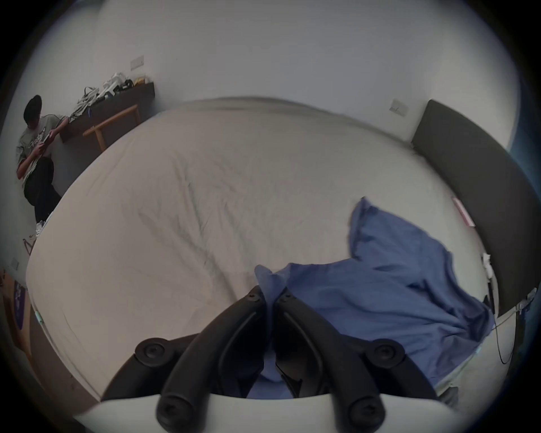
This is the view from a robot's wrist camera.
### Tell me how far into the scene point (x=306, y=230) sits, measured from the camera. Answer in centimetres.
27.2 centimetres

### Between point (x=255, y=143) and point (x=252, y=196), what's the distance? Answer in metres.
0.241 metres

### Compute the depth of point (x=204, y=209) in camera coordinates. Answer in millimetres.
274 millimetres

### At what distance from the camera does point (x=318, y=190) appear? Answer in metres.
0.345 metres

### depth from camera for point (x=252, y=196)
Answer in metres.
0.308 metres

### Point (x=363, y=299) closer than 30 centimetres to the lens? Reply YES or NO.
YES

